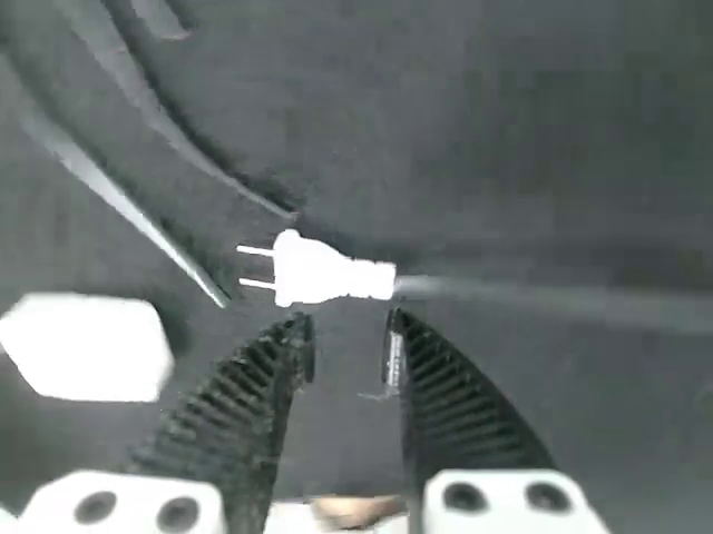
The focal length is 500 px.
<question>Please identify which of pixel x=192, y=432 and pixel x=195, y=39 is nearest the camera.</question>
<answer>pixel x=192, y=432</answer>
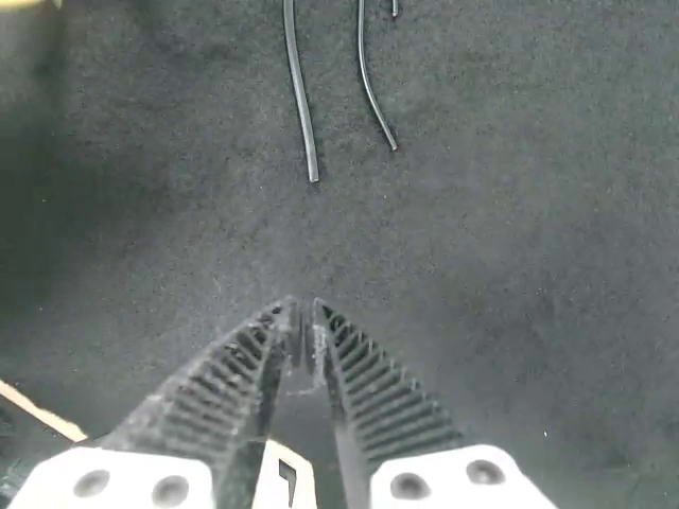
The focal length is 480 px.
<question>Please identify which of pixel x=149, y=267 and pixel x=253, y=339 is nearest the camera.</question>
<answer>pixel x=253, y=339</answer>
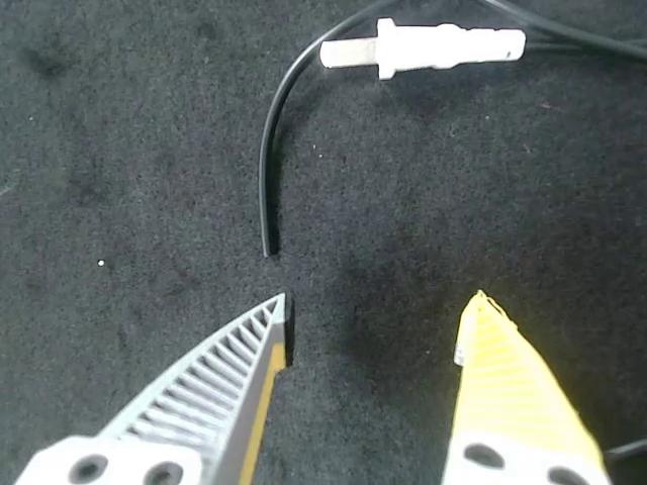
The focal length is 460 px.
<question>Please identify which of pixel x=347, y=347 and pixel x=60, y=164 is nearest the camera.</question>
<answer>pixel x=347, y=347</answer>
